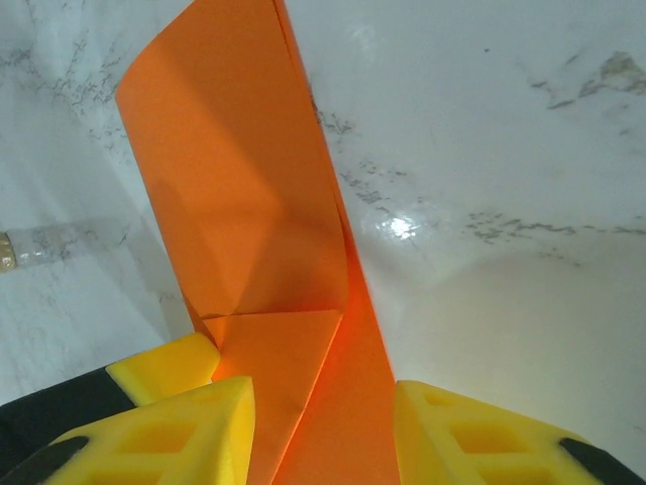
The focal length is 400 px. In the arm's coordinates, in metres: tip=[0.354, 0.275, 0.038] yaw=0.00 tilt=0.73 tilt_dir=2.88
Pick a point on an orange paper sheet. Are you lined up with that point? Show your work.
Orange paper sheet: pixel (225, 135)
Spot straight below the gripper: (381, 359)
Offset right in the image ~ -0.061 m
Offset up in the image ~ 0.061 m
Image right, in the arm's axes = (cos(yaw), sin(yaw)) = (cos(0.00), sin(0.00)) = (1.000, 0.000)
Image up, in the arm's axes = (-sin(yaw), cos(yaw)) = (0.000, 1.000)
Move = offset right * image right + offset up * image up = -0.061 * (1.000, 0.000) + 0.061 * (0.000, 1.000) = (-0.061, 0.061) m
Goal = tip + move = (0.354, 0.275) + (-0.061, 0.061) = (0.293, 0.336) m
Distance to move = sqrt((-0.061)**2 + 0.061**2) = 0.086 m
Lined up (within 0.02 m)? 0.086 >= 0.02, so no
